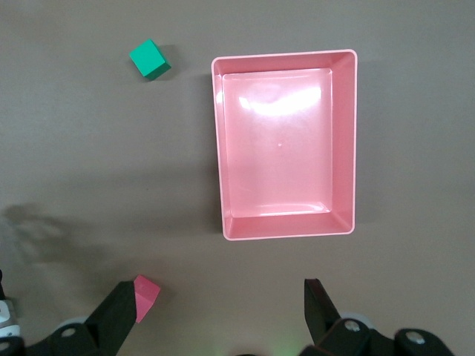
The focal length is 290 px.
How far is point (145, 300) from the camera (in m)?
0.599
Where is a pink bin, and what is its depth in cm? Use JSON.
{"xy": [286, 107], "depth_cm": 57.5}
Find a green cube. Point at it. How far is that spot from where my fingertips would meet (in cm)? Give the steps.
Where the fingertips would meet: at (220, 283), depth ≈ 16.4 cm
Green cube: at (147, 57), depth ≈ 51.4 cm
Ahead = object depth - fingertip depth = 51.4 - 16.4 = 35.0 cm
Right of the fingertips ≈ -15.5 cm
Down from the fingertips ≈ -27.9 cm
Distance = √(ahead² + right² + down²) = √(35.0² + (-15.5)² + (-27.9)²) = 47.4 cm
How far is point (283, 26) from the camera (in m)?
0.546
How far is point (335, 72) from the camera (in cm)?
54.4
